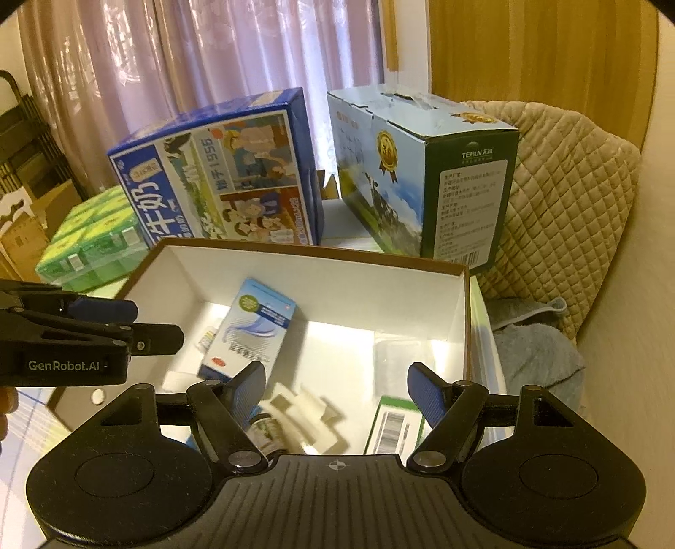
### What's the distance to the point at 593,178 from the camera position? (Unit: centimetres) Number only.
39.4

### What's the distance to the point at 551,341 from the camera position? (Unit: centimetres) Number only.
48.6

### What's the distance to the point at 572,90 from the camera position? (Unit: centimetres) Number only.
34.1

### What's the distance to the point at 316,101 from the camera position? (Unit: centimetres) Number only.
109.3

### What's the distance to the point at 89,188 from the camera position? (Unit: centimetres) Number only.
135.9

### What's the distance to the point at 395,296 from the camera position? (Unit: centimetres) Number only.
30.2

